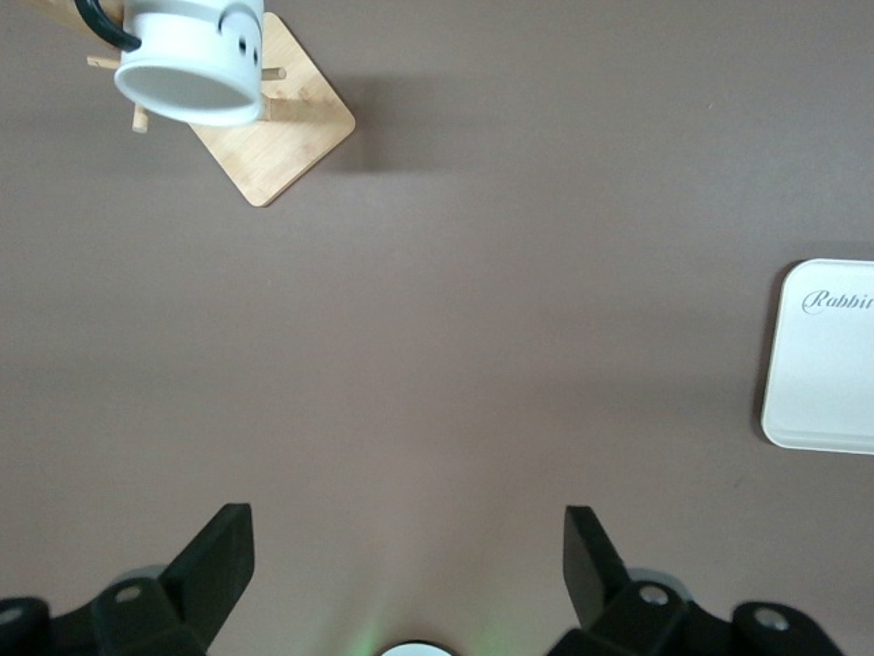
Query: gripper pushed 43 centimetres where it points... still short of the cup? True or false?
Result: false
Query: Before grasping, in my camera's picture, do I need to go up or down to point straight at the cup?
Result: up
Query: The cup sideways from the fingers: how far? Round it. Write numbers in words.
Result: fourteen centimetres left
